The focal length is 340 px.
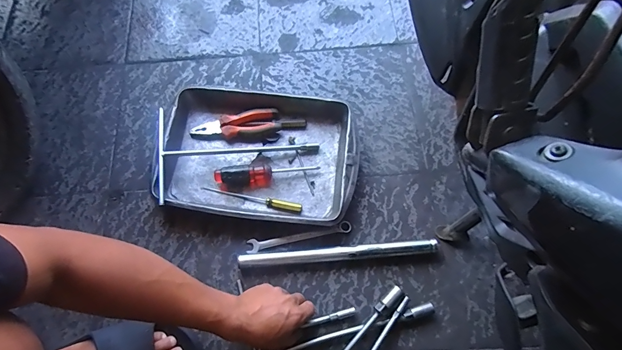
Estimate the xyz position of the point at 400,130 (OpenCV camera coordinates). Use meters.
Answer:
(0.172, -0.086, 0.680)

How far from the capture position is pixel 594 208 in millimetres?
182

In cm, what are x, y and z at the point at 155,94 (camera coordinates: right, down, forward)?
(-32.9, -16.9, 69.2)

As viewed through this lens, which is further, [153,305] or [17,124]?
[17,124]

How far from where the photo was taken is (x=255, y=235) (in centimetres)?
58.4

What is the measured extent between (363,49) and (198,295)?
59.7cm

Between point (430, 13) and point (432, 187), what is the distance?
318 millimetres

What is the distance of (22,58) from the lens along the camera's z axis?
0.723m

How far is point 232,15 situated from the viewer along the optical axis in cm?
77.7

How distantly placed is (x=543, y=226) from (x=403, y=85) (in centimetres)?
56.1

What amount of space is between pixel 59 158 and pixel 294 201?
1.566ft

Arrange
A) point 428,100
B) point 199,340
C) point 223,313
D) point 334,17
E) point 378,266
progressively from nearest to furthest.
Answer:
point 223,313
point 199,340
point 378,266
point 428,100
point 334,17

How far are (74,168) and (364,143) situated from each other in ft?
1.876

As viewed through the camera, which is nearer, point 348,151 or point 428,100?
point 348,151

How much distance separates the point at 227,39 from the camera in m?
0.748

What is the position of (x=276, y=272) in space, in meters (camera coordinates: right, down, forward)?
(-0.059, 0.167, 0.562)

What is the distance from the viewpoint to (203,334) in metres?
0.525

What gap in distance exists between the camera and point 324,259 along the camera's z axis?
0.565m

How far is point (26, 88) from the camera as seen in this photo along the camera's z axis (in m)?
0.522

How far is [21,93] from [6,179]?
0.157 metres

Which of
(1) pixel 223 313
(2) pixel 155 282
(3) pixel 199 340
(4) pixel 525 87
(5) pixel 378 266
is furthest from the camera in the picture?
(5) pixel 378 266

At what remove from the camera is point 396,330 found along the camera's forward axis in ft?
1.770

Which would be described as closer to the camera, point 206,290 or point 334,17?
point 206,290
